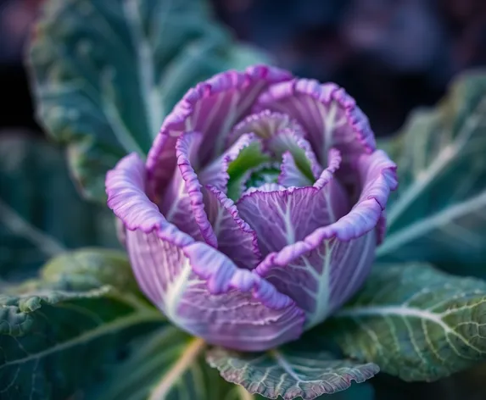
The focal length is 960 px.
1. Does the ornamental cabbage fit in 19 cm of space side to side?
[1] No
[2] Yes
[2] Yes
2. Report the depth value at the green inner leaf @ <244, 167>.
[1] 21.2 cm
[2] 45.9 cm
[2] 45.9 cm
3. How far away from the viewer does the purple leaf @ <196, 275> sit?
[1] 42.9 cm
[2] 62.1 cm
[1] 42.9 cm
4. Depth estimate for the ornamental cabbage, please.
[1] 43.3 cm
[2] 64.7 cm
[1] 43.3 cm
